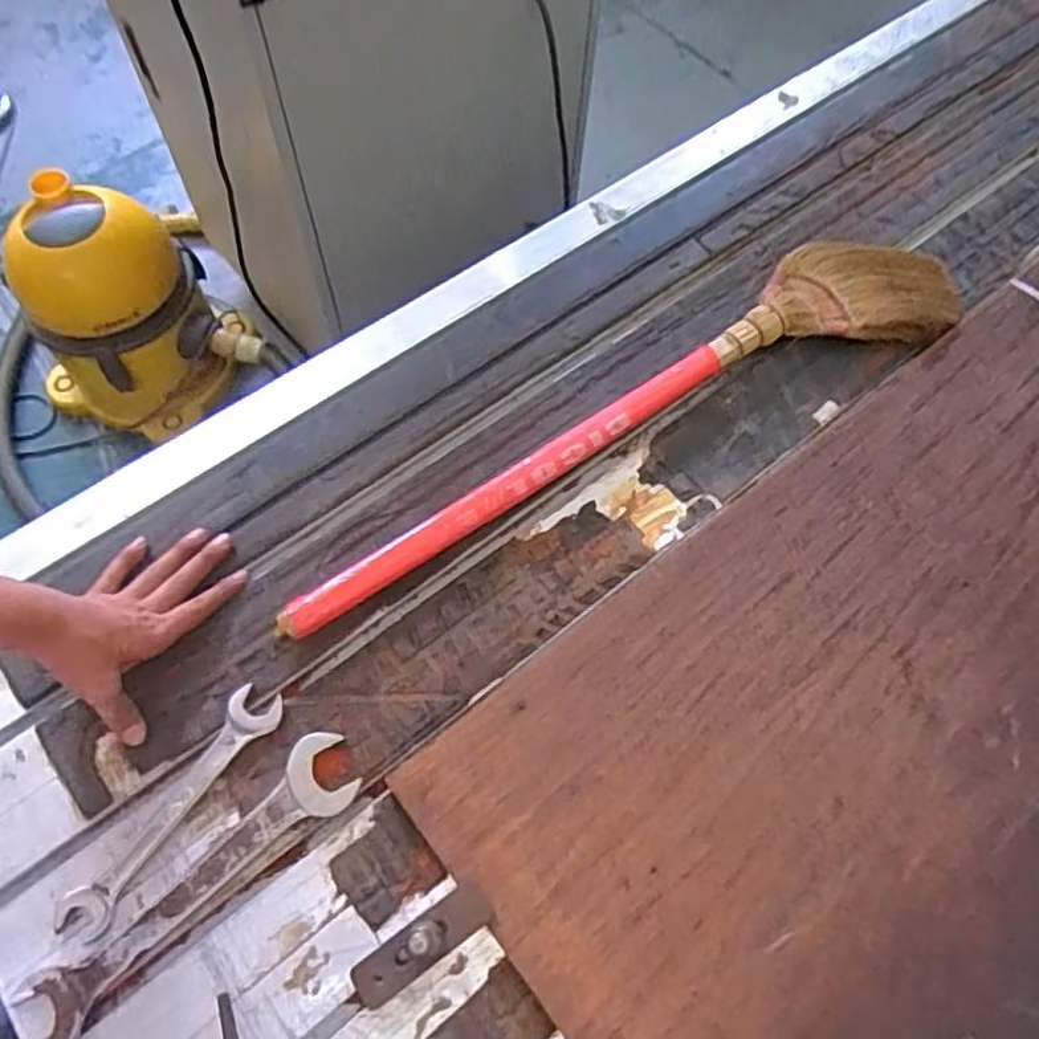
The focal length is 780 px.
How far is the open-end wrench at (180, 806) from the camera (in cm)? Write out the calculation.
Opposite edges: (281, 696), (78, 937)
Actual size across the line of sight ≈ 22.0 cm
Apparent size = √((281 - 78)² + (937 - 696)²) = 315 px
Depth = focal length × actual size / apparent size = 780 × 22.0 / 315 = 54.5 cm
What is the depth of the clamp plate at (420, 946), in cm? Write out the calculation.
Opposite edges: (355, 996), (483, 898)
Actual size across the line of sight ≈ 10.6 cm
Apparent size = √((483 - 355)² + (996 - 898)²) = 161 px
Depth = focal length × actual size / apparent size = 780 × 10.6 / 161 = 51.4 cm
